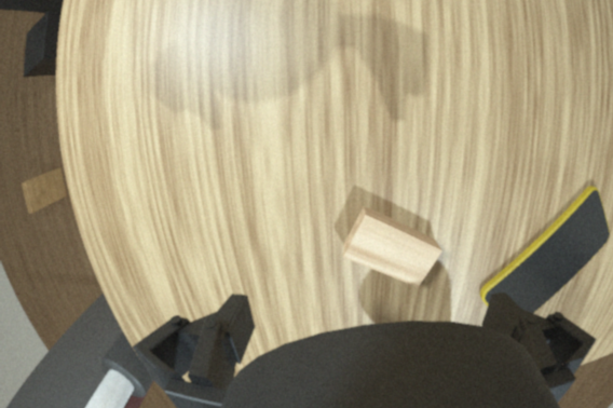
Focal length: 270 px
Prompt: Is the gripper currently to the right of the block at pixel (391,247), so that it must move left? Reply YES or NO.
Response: NO

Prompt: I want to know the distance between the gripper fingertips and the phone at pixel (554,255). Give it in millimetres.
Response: 195 millimetres

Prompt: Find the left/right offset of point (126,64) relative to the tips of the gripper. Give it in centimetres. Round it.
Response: 19 centimetres to the left

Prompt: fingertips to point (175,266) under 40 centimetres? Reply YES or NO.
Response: YES

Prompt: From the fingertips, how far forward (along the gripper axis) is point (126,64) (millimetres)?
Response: 92 millimetres

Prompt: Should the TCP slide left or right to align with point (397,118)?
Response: right

